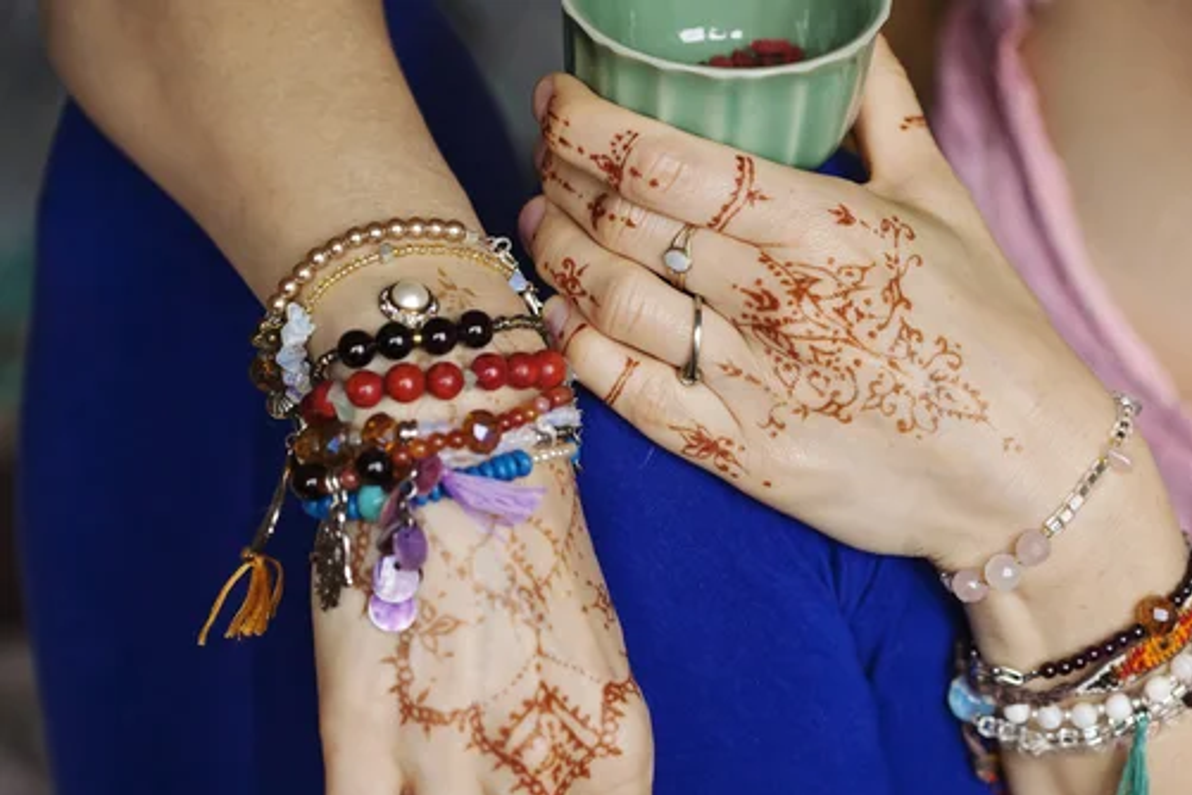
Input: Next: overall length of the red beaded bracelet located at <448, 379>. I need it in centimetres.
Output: 5.7 centimeters
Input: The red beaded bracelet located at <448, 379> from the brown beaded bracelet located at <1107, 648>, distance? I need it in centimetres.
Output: 18.8 centimeters
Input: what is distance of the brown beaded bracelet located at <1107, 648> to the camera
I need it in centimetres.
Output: 56.2 centimeters
